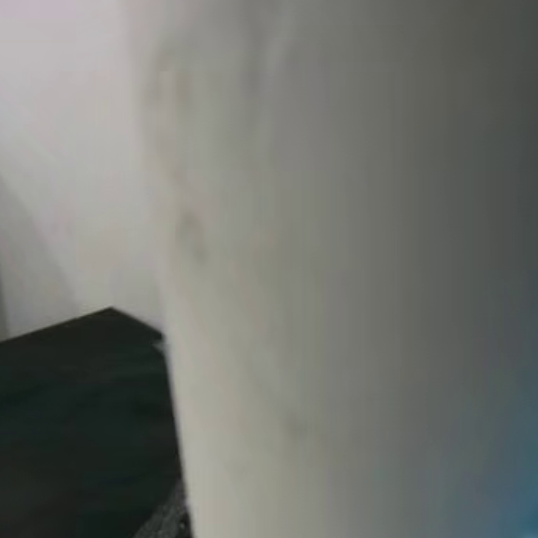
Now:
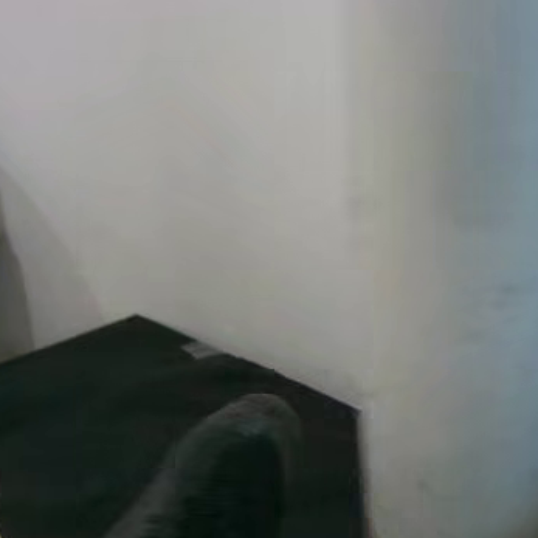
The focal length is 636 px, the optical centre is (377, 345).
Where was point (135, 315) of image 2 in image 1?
[109, 308]
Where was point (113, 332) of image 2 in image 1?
[86, 326]
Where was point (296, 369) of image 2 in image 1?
hidden
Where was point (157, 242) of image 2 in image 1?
[134, 236]
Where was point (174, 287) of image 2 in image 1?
[150, 283]
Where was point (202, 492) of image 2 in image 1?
on the gripper
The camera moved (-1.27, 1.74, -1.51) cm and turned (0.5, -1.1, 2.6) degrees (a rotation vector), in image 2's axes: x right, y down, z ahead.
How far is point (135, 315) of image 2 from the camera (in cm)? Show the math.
Same point in image 1: (109, 308)
Lens distortion: small
Without the rotation = (109, 308) rotated by (-0.5, 1.1, -2.6) degrees = (122, 326)
Disparity in x = 122 − 135 = -13 px
Pixels from centre = 122 − 377 = -255 px
Depth = (focal length × move right − pixels from centre × move ahead) / disparity = (636 × (-1.27) − (-255) × (-1.51)) / (-13) = (-807.72 − 385.05) / (-13) = -1192.77 / (-13) = 91.8 cm
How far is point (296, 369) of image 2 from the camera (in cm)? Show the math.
Same point in image 1: hidden, so can't triangulate
Estimated depth ≈ 81.3 cm
